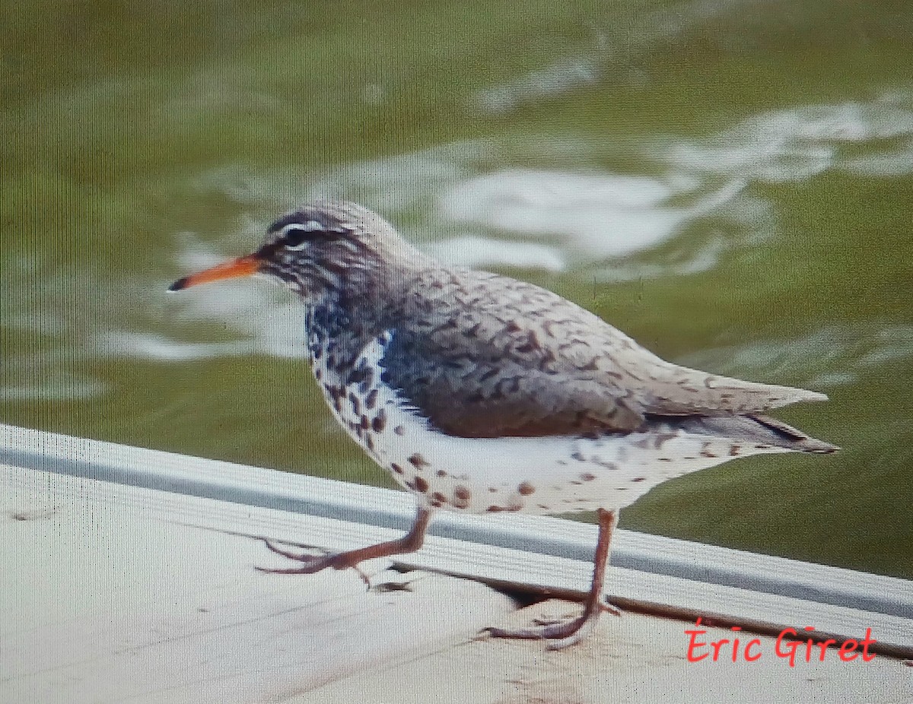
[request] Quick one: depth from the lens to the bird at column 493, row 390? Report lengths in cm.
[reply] 38.6 centimetres, roughly.
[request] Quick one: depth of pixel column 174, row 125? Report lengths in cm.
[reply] 41.8 centimetres, roughly.
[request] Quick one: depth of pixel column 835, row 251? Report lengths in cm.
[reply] 41.9 centimetres, roughly.
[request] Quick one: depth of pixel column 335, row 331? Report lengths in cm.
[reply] 39.8 centimetres, roughly.
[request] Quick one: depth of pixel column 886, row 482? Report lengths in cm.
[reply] 41.8 centimetres, roughly.
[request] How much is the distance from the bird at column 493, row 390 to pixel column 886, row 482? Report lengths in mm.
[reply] I get 116 millimetres.
